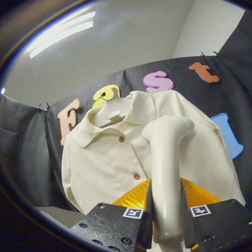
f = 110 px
Tell me how far into the scene the spot at (79,73) sits, measured from the camera. Use a full sentence. -> The depth of the spot at (79,73) is 74 inches.
Could you check if the cream button-up shirt located at (105,164) is closer to the camera than 6.6 inches? (Y/N) -> N
Which one is closer up, the spot at (244,98) or the spot at (206,174)? Use a full sentence. -> When the spot at (244,98) and the spot at (206,174) are compared by distance to the camera, the closer is the spot at (206,174).
Which is at a greater distance from the camera, the spot at (207,169) or the spot at (129,65)? Use a full sentence. -> Measured from the camera, the farther of the spot at (207,169) and the spot at (129,65) is the spot at (129,65).
Of the spot at (161,47) and the spot at (170,60), which has the smaller depth? Use a full sentence. -> Between the spot at (161,47) and the spot at (170,60), the one that comes first in depth is the spot at (170,60).
